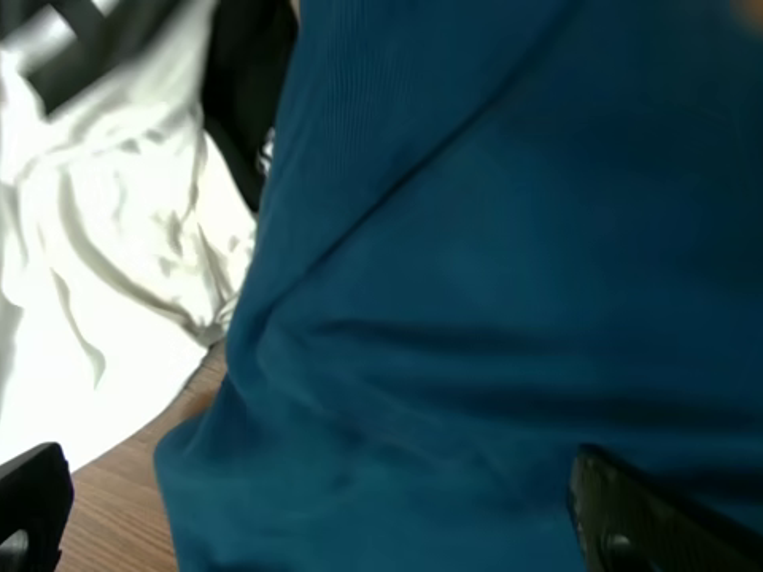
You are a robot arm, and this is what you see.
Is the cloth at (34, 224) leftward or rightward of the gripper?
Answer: Left.
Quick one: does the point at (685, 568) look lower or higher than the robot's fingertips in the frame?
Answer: Lower.
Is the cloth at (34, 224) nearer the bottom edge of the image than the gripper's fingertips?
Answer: No.
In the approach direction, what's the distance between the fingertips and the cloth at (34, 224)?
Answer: Approximately 10.1 centimeters.
